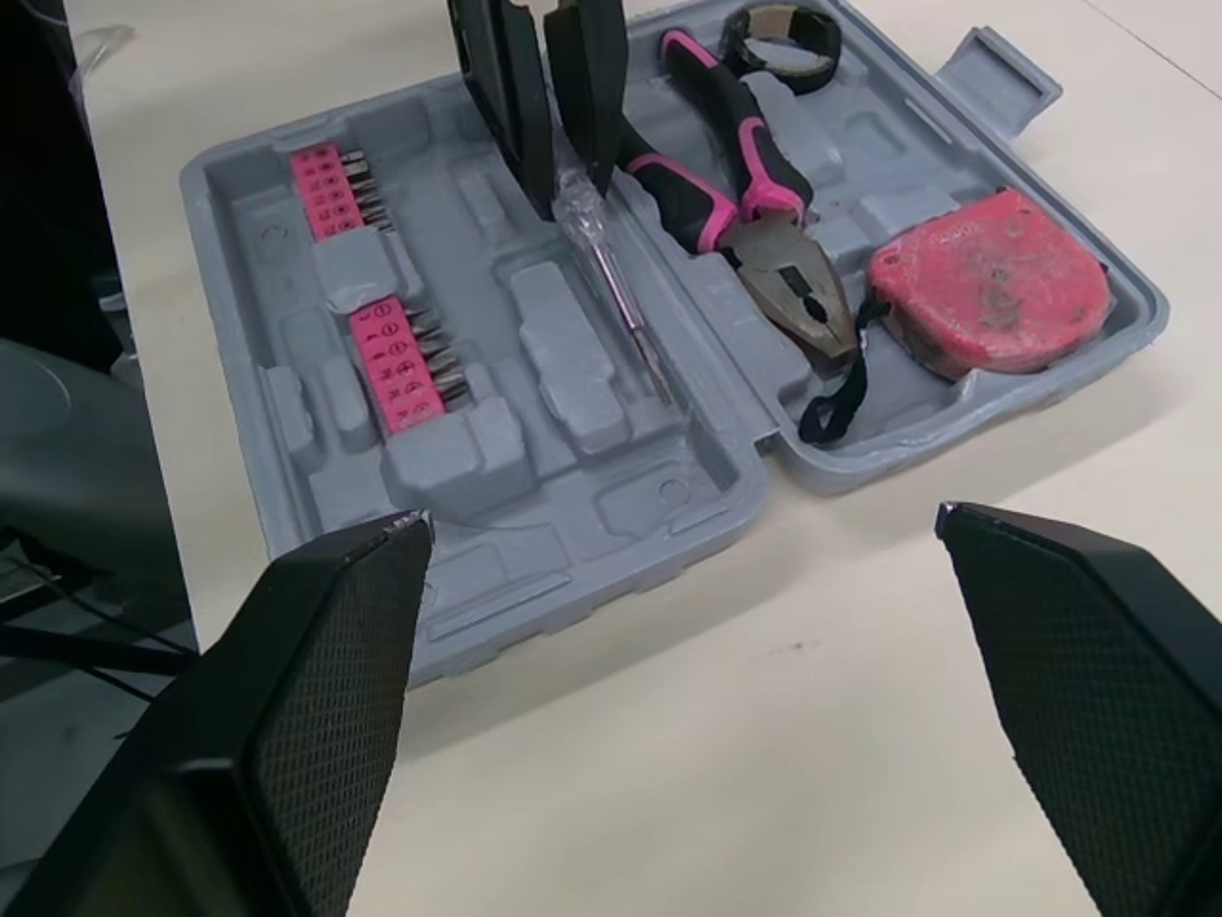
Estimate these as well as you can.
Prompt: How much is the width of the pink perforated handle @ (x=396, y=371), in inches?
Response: 0.6 in.

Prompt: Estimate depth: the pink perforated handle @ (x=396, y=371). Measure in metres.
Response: 0.210 m.

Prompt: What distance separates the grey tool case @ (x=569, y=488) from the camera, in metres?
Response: 0.203 m.

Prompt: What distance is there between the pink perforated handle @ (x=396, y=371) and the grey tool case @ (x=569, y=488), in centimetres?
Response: 5.9 cm.

